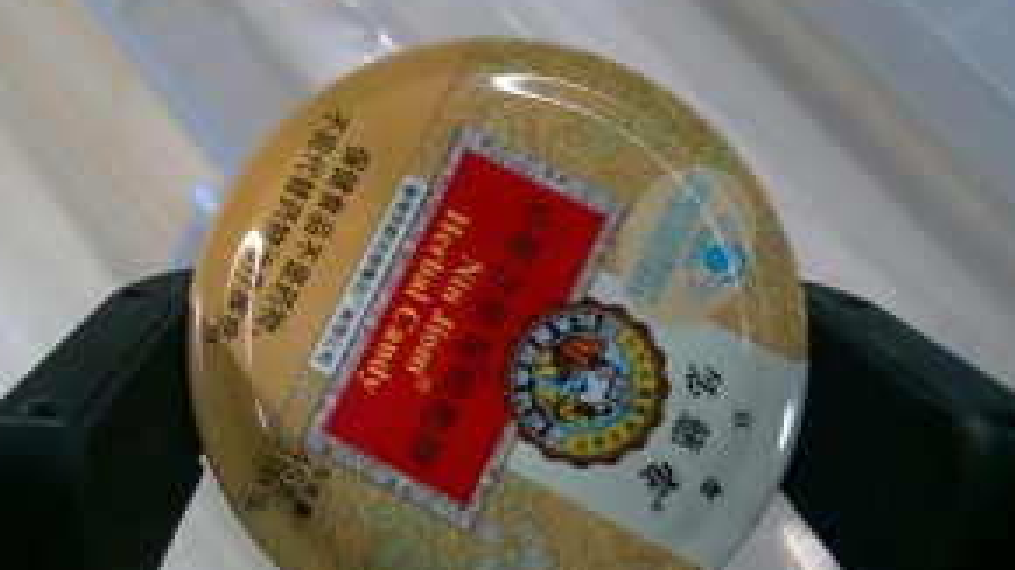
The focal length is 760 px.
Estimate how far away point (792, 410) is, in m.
0.081
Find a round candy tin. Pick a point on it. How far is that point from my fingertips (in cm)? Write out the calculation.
Where the fingertips would meet: pixel (464, 316), depth: about 11.2 cm
Round candy tin: pixel (502, 319), depth: about 8.2 cm
Ahead = object depth - fingertip depth = 8.2 - 11.2 = -3.0 cm
Right of the fingertips: about 0.2 cm
Down from the fingertips: about -0.2 cm
Distance = sqrt(ahead^2 + right^2 + down^2) = sqrt((-3.0)^2 + 0.2^2 + (-0.2)^2) = 3.0 cm
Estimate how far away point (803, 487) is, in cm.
8.9
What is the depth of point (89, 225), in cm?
24.5
